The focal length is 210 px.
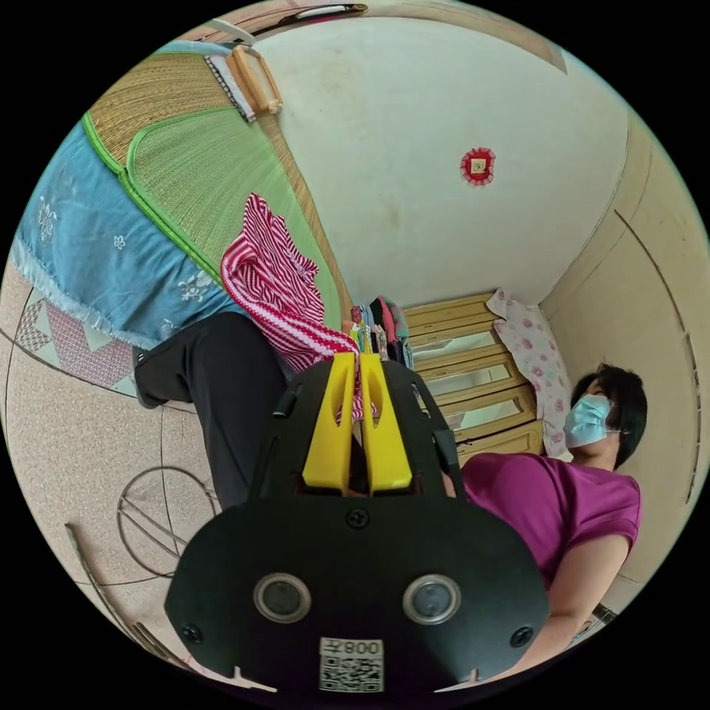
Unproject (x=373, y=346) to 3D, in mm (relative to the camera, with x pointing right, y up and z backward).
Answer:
(102, 112, -1416)

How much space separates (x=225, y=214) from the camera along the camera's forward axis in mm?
389

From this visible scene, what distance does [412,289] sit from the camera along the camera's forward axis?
238.2 cm

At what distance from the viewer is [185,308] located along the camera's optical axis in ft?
1.194

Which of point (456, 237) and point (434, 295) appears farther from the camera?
point (434, 295)

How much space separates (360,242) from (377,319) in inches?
29.41

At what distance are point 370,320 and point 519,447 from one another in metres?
2.169

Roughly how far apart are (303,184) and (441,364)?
2.279 m

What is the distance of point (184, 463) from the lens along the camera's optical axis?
71.8 cm

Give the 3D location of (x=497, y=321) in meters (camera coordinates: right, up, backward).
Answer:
(1.789, 0.535, -2.305)

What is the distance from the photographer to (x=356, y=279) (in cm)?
208.0

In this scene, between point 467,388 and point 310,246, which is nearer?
point 310,246

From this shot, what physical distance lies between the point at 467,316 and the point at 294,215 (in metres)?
2.364

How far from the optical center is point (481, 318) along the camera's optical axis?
7.839 feet

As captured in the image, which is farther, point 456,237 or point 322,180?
point 456,237

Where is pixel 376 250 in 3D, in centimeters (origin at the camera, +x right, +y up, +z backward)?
(16.5, 104.4, -176.3)

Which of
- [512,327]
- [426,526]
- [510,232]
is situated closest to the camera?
[426,526]

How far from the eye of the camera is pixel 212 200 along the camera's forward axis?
0.331 meters

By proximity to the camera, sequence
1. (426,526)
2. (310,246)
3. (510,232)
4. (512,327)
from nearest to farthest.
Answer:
(426,526)
(310,246)
(510,232)
(512,327)

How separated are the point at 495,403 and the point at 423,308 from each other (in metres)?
1.527

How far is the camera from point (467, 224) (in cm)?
148.6

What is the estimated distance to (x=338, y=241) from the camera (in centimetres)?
160.8

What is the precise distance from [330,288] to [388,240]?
79.1 cm
